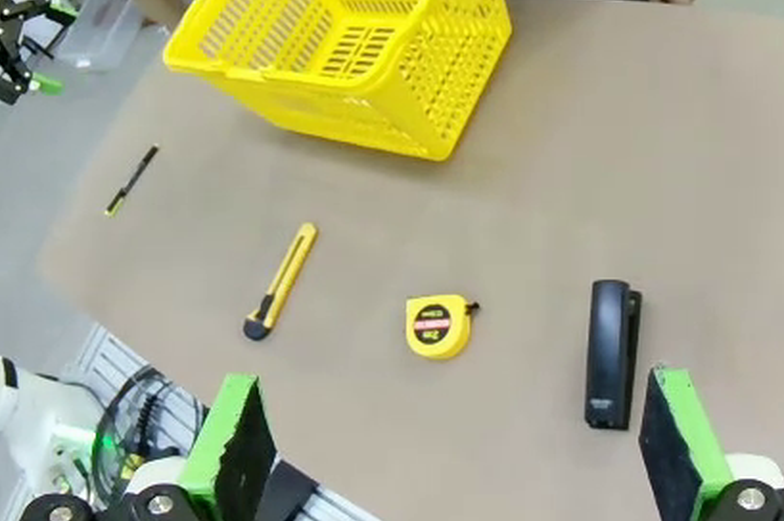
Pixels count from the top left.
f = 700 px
What size is the stapler near <612, 355> along its longest edge? Answer in metres.
0.118
